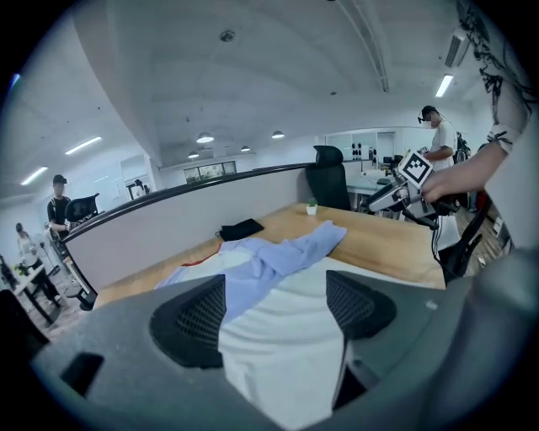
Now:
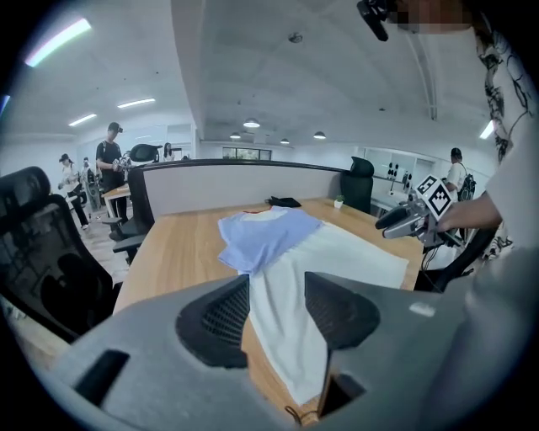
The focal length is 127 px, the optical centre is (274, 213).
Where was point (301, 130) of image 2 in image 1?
[259, 134]
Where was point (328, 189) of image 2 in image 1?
[297, 192]
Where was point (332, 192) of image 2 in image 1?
[301, 194]
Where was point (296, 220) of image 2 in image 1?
[253, 262]
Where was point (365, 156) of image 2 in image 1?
[327, 143]
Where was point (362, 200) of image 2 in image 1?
[338, 191]
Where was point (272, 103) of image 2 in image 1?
[222, 112]
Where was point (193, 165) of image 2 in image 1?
[107, 220]
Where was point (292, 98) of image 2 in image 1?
[241, 103]
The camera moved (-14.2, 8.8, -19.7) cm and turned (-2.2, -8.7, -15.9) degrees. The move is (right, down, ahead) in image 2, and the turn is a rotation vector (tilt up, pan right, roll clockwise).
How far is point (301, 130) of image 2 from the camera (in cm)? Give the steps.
Match in image 1: (259, 134)
Lens distortion: too large to triangulate
Estimated depth ≈ 570.4 cm
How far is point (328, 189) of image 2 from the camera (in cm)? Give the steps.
Match in image 1: (297, 192)
Lens distortion: small
Corrected for the turn = (297, 192) rotated by (2.2, 8.7, 15.9) degrees = (324, 196)
Disparity in y = 196 − 189 = 7 px, too small to triangulate
Estimated depth ≈ 106.2 cm
